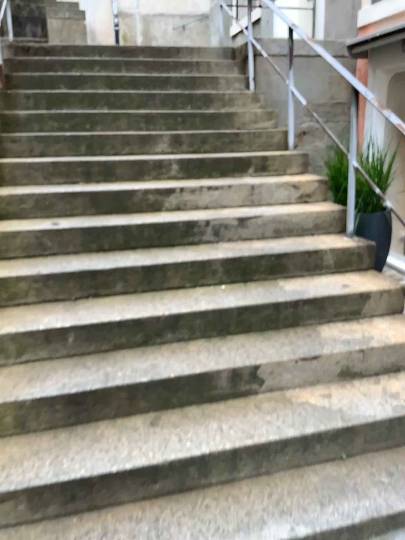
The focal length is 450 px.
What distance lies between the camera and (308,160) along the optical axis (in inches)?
143

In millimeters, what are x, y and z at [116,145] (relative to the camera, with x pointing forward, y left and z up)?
(3514, 663, 918)

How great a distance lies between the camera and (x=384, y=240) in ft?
11.8

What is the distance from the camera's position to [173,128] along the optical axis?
3783 millimetres

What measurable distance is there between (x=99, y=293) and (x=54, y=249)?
431mm

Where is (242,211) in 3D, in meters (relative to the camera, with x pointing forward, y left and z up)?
(3.11, -0.28, 0.36)

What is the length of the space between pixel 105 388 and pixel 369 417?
1161 millimetres

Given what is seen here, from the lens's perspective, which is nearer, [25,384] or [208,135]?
[25,384]

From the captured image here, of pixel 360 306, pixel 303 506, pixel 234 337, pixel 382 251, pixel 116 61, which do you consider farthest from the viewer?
pixel 116 61

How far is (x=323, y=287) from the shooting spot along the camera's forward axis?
257 cm

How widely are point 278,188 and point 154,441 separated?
211cm

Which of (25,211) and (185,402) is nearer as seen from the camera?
(185,402)

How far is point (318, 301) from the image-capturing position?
2562 millimetres

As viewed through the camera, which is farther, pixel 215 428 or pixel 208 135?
pixel 208 135

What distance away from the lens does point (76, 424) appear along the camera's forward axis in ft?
6.33

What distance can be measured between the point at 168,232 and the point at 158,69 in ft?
8.05

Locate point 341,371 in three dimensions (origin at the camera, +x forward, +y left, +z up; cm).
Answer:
(222, -69, -53)

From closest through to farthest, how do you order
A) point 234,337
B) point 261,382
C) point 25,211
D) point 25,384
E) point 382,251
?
point 25,384 < point 261,382 < point 234,337 < point 25,211 < point 382,251

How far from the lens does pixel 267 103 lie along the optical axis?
4348mm

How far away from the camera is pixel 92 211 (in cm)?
290

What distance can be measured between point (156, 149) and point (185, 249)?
1.12 metres

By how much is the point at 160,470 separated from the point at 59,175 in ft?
6.97

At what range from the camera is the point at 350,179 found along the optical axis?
3.12 m
